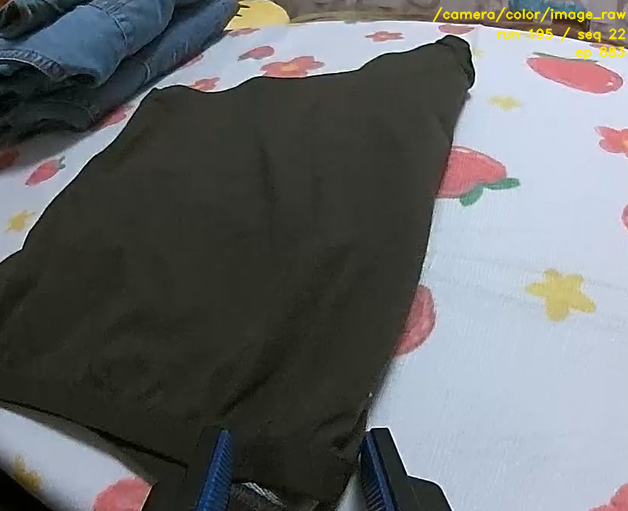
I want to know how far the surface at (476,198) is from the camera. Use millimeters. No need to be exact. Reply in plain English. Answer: Around 199 mm.
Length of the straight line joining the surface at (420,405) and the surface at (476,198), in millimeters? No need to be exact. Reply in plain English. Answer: 101 mm
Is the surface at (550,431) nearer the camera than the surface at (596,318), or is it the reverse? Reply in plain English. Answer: The surface at (550,431) is closer to the camera.
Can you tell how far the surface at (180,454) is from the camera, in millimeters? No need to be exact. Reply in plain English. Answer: That's 127 mm.
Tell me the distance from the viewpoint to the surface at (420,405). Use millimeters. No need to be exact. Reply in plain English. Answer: Somewhere near 132 mm.
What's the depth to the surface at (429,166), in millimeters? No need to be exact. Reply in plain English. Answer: It's about 202 mm away.
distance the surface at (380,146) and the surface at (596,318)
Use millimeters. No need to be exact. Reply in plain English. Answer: Best guess: 116 mm.
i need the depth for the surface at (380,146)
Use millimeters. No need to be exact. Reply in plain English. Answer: Approximately 215 mm.
